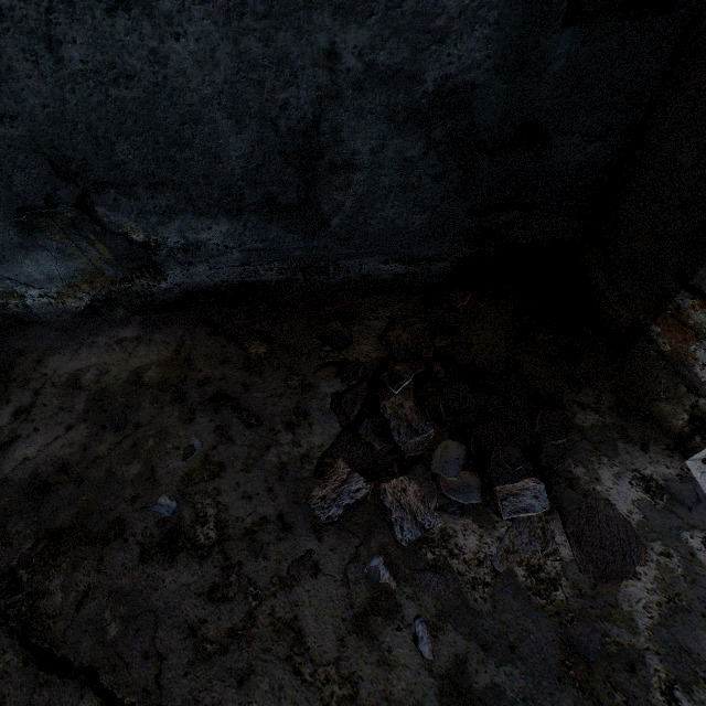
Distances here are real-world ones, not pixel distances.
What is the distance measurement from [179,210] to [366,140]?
150 centimetres

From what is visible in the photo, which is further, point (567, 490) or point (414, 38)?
point (567, 490)

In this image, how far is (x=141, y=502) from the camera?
7.81ft

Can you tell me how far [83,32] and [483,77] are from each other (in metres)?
2.26

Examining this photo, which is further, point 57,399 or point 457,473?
point 57,399

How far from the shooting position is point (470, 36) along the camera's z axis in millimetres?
1982

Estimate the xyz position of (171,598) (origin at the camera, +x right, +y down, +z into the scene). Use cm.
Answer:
(-104, 141, 203)

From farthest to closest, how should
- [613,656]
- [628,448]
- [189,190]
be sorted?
[189,190] → [628,448] → [613,656]

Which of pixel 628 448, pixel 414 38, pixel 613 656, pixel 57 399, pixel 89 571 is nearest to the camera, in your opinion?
pixel 613 656

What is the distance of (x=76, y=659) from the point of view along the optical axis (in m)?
1.89

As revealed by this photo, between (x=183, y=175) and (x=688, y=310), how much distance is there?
3.43 m

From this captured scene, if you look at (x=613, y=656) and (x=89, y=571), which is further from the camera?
(x=89, y=571)

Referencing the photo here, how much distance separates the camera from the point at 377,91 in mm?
2164

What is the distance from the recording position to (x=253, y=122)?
2.27 m

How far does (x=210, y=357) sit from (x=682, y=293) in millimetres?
3469

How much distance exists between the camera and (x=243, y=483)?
7.89 feet

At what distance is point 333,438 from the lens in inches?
101

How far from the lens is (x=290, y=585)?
202 cm

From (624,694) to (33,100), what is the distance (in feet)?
14.8

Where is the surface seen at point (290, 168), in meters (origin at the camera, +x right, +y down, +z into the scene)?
(-0.44, -1.31, 2.50)

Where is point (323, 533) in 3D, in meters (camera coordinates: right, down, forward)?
(-0.18, 1.11, 2.17)

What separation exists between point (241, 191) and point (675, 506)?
11.5 feet

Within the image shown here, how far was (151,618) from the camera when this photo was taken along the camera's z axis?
77.7 inches
